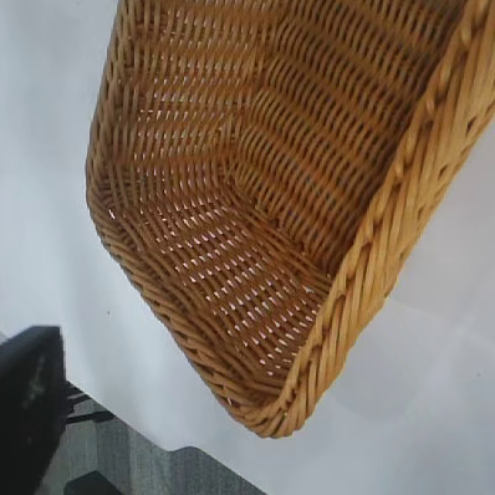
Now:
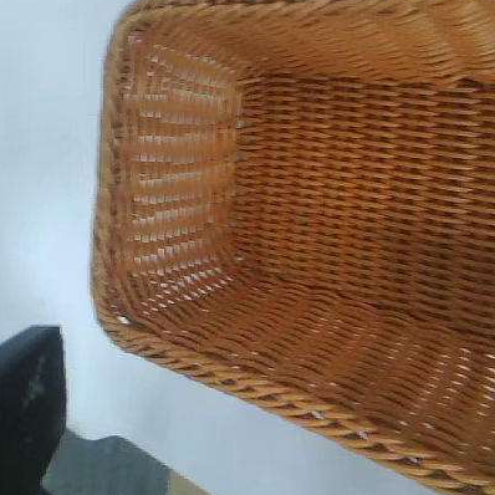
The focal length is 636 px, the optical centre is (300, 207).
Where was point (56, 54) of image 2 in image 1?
[91, 56]
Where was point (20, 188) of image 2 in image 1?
[76, 199]
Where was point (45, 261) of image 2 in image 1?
[106, 271]
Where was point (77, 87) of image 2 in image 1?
hidden
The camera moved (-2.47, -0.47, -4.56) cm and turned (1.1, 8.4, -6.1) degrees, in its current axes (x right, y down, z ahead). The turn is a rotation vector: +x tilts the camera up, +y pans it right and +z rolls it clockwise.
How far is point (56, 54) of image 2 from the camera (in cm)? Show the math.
In image 1: (91, 56)
Lens distortion: small
Without the rotation = (91, 56) rotated by (-1.1, -8.4, 6.1) degrees = (1, 33)
Shift in x = 1 - 56 = -55 px
Pixels from centre = 1 - 300 = -299 px
Depth = (focal length × move right - pixels from centre × move ahead) / shift = (636 × (-2.47) - (-299) × (-4.56)) / (-55) = (-1570.92 - 1363.44) / (-55) = -2934.36 / (-55) = 53.4 cm
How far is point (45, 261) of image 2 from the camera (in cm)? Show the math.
In image 1: (106, 271)
Lens distortion: small
Without the rotation = (106, 271) rotated by (-1.1, -8.4, 6.1) degrees = (-9, 260)
Shift in x = -9 - 45 = -54 px
Pixels from centre = -9 - 300 = -309 px
Depth = (focal length × move right - pixels from centre × move ahead) / shift = (636 × (-2.47) - (-309) × (-4.56)) / (-54) = (-1570.92 - 1409.04) / (-54) = -2979.96 / (-54) = 55.2 cm
